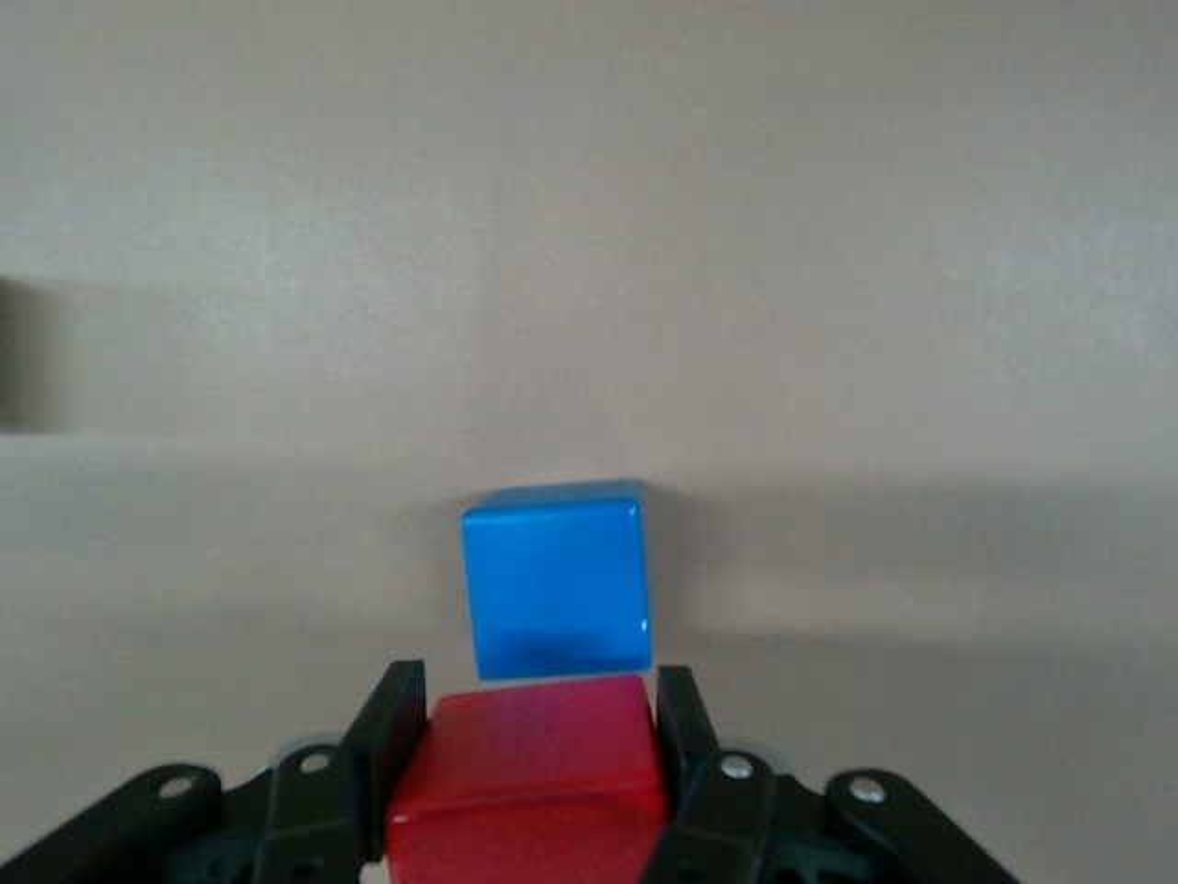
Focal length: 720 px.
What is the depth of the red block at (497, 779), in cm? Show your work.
Actual span: about 4.7 cm
Edges: (402, 779), (661, 779)
Apparent span = 661 - 402 = 259 px
Distance = focal length * actual span / apparent span = 720 * 4.7 / 259 = 13.1 cm
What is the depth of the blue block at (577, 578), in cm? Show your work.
Actual span: about 5.0 cm
Edges: (468, 586), (644, 574)
Apparent span = sqrt((644 - 468)^2 + (586 - 574)^2) = 176 px
Distance = focal length * actual span / apparent span = 720 * 5.0 / 176 = 20.5 cm
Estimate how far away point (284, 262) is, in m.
0.24
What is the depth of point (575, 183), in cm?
23.5
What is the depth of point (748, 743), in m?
0.24
